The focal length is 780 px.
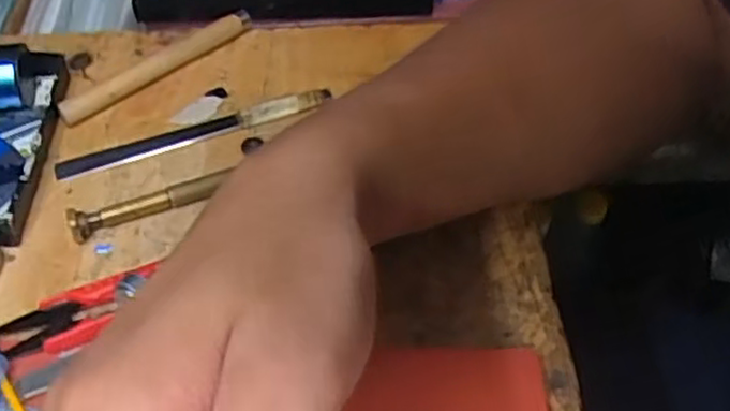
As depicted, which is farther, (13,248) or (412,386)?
(13,248)

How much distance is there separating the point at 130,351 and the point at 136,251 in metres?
0.14

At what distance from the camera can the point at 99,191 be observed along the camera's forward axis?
331 mm

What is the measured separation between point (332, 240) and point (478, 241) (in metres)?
0.12

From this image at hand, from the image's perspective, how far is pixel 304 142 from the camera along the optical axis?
0.23 meters

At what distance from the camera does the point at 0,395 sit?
262mm

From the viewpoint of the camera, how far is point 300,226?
0.671 ft

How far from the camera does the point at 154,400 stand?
173 mm

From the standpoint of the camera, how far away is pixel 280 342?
0.581ft

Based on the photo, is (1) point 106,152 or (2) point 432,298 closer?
(2) point 432,298

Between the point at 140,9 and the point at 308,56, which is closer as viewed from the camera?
the point at 308,56

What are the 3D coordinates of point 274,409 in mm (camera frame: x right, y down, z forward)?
(-20, 44, 171)

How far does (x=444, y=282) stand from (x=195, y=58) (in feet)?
0.54

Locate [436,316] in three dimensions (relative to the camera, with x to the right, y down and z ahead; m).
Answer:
(0.026, 0.041, 0.298)

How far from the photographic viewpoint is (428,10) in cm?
42.8

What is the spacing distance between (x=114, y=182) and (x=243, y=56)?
0.09 metres

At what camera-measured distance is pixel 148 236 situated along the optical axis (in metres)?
0.32

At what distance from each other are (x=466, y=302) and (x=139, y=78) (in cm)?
18.4

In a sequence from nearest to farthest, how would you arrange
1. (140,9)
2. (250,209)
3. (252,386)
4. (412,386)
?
(252,386) < (250,209) < (412,386) < (140,9)

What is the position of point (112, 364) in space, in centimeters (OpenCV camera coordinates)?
(-5.7, 3.6, 17.7)

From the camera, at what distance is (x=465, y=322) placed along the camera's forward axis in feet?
0.97

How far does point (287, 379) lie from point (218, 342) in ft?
0.06

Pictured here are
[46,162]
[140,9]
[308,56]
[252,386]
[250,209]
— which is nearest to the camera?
[252,386]
